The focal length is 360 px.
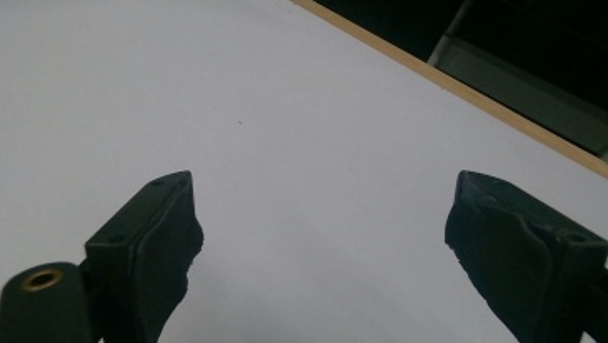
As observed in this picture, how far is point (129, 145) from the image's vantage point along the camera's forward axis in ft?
0.64

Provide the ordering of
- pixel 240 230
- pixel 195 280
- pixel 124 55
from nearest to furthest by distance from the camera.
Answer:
1. pixel 195 280
2. pixel 240 230
3. pixel 124 55

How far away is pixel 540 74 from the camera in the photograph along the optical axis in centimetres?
142.8

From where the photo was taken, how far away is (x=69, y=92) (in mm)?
211

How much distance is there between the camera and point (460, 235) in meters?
0.09

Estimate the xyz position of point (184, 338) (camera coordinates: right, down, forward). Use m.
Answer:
(-0.046, 0.064, 0.137)

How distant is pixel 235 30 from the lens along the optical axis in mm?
333

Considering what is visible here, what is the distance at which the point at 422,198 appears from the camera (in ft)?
0.79

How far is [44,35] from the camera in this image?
0.24 metres

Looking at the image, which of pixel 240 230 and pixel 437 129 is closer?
pixel 240 230

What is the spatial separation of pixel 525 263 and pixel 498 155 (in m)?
0.27

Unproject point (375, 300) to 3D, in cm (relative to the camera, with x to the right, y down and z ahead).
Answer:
(3.4, 6.2, 17.5)

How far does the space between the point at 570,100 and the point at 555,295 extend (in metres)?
1.67

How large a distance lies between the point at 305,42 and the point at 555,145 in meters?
0.29

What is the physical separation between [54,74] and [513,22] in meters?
1.59

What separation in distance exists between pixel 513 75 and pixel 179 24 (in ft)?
4.93

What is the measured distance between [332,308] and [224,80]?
0.18m

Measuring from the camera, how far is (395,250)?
201mm

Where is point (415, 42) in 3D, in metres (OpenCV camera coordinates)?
(0.480, -0.557, 1.573)

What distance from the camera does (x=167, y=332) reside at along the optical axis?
0.14 m

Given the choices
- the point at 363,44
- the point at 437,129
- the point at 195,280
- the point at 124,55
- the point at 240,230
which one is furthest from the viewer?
the point at 363,44

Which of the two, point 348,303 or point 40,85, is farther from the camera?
point 40,85
